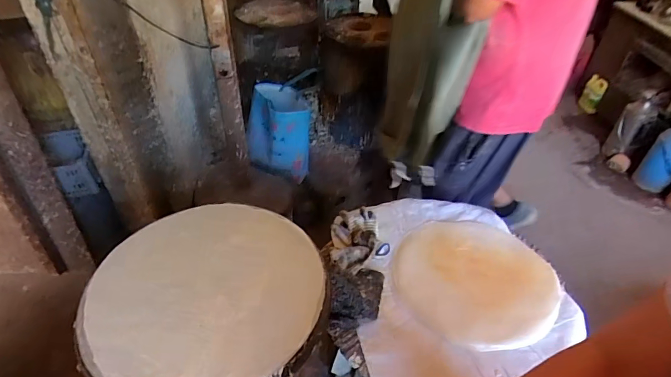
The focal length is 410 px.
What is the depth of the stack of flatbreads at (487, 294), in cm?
97.8
